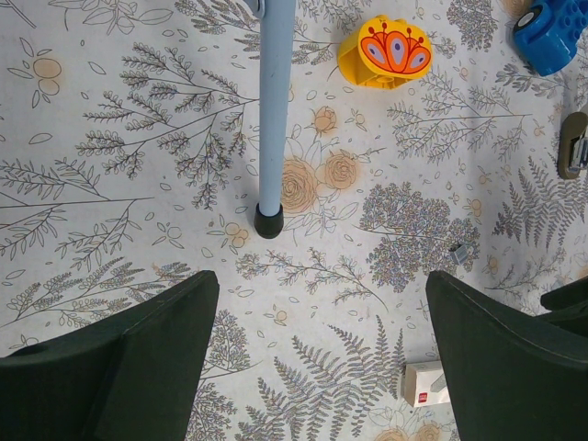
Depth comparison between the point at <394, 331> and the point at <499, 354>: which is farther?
the point at <394, 331>
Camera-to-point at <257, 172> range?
~27.5 cm
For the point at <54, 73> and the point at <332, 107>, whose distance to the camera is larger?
the point at <332, 107>
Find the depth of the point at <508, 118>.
~35.8 cm
